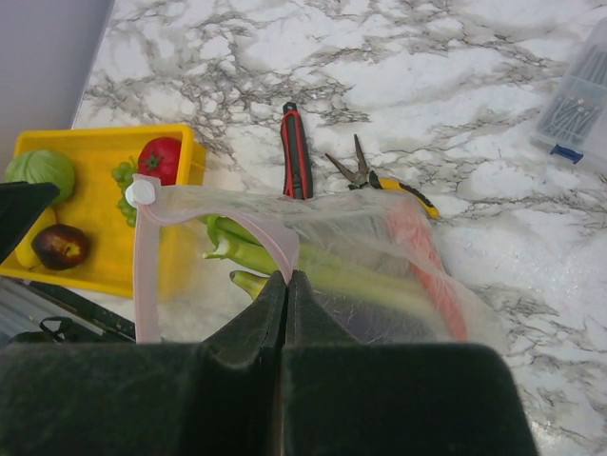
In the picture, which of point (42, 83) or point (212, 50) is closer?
point (212, 50)

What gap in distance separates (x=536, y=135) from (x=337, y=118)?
0.773ft

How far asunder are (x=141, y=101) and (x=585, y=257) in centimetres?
67.2

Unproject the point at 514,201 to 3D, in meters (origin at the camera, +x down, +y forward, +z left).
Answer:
(-0.030, 0.413, -0.235)

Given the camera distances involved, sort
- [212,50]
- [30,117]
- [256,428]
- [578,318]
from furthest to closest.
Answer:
[30,117] → [212,50] → [578,318] → [256,428]

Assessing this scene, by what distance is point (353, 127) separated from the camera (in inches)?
19.41

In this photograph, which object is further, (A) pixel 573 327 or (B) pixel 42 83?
(B) pixel 42 83

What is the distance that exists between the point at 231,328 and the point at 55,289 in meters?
0.71

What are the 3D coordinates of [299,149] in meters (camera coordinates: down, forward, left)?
(-0.104, 0.497, 0.006)

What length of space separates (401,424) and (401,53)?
52.7 cm

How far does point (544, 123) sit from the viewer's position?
0.38 metres

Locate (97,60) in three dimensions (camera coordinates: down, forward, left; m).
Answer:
(-0.312, 0.692, 0.384)

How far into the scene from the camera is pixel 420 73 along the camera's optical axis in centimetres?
47.0

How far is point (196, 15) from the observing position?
24.34 inches

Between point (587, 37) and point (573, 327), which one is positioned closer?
point (573, 327)

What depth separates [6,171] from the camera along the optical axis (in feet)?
1.95

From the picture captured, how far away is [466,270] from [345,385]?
430 mm

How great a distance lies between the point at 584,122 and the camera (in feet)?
1.20

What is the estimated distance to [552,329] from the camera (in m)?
0.38

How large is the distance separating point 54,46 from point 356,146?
60.1 cm

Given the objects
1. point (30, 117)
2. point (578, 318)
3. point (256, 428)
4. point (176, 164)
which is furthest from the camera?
point (30, 117)

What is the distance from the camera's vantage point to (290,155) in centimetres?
50.0

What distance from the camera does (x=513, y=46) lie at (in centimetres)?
43.5
